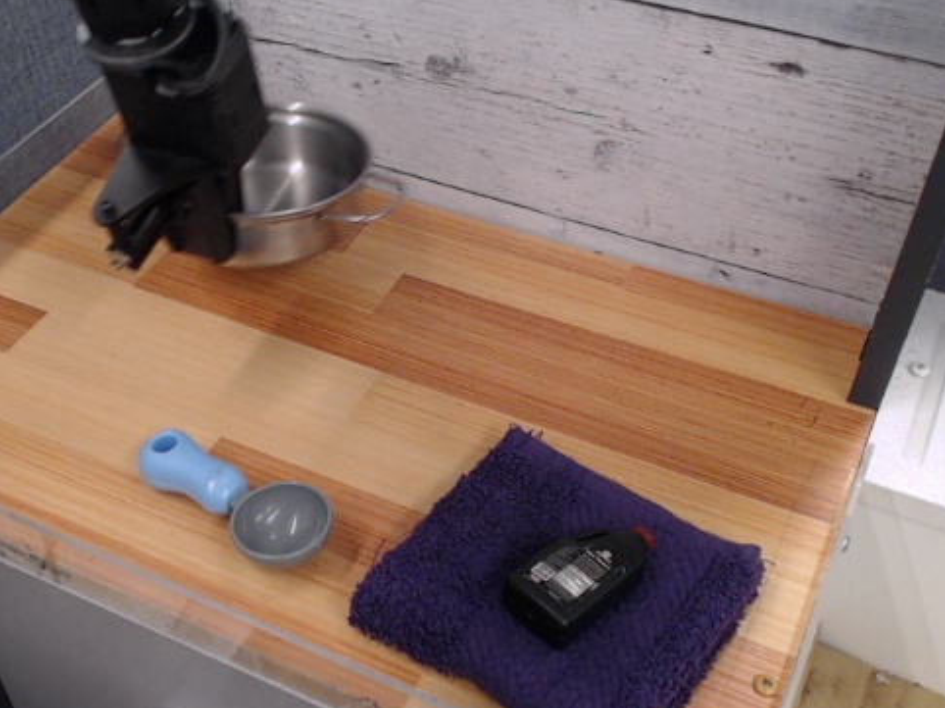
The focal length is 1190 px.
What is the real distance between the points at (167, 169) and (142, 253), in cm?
3.3
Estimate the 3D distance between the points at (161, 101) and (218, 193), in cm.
7.1
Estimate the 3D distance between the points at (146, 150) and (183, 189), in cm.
1.9
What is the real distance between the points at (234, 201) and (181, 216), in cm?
3.3
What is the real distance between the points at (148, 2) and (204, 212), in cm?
8.9
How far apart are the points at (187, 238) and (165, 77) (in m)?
0.09
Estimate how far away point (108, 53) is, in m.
0.40
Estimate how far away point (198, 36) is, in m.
0.40
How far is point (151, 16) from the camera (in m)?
0.39
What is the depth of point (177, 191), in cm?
44.0
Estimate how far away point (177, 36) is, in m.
0.40
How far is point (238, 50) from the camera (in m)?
0.40
